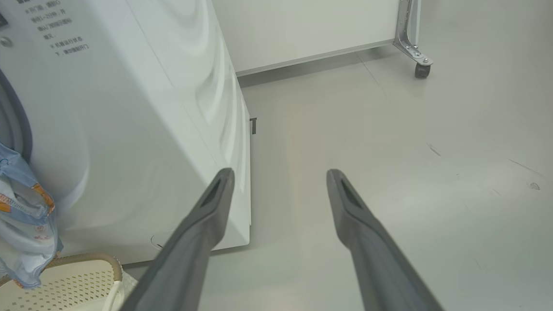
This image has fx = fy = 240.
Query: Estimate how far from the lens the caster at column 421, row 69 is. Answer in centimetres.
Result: about 71.4 cm
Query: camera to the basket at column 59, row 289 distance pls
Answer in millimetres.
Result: about 384 mm
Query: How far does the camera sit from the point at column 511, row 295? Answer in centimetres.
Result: about 33.8 cm
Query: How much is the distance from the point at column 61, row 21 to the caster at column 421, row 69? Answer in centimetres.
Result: about 82.5 cm
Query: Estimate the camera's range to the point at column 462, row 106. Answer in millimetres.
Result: about 615 mm
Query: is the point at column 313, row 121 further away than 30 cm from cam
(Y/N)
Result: Y
